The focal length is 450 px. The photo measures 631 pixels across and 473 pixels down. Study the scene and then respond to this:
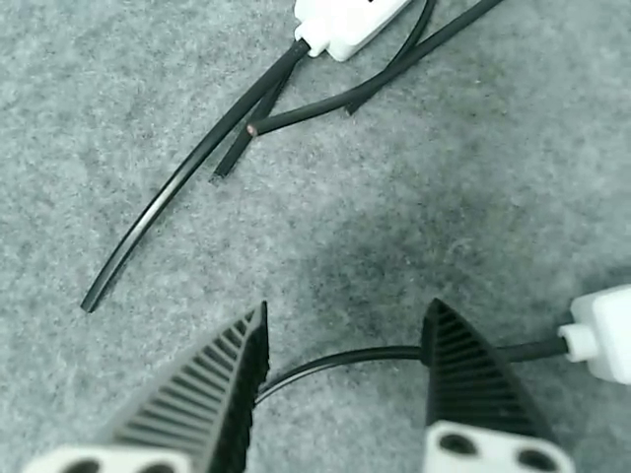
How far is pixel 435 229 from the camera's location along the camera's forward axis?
5.40 inches

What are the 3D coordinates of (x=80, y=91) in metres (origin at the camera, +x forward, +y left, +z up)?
(0.151, 0.075, 0.047)

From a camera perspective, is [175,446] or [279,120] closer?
[175,446]

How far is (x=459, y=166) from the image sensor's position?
13.8cm

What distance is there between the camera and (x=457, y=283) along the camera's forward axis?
0.135 meters

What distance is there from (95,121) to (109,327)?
6.8 centimetres

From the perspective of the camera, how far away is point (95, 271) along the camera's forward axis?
5.73 inches

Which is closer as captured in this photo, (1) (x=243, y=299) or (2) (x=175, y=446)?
(2) (x=175, y=446)

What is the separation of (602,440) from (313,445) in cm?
8.5

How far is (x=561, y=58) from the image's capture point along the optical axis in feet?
0.458

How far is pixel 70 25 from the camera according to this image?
0.154 meters

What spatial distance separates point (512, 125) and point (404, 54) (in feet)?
0.130

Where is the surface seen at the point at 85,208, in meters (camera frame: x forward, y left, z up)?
(0.147, 0.072, 0.008)

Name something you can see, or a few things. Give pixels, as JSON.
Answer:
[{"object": "black cord", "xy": [335, 360]}]

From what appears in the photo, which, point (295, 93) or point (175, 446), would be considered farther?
point (295, 93)

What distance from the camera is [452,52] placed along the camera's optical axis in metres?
0.141

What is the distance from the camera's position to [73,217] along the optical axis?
0.147 meters

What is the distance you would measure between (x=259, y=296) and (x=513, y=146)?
0.298ft
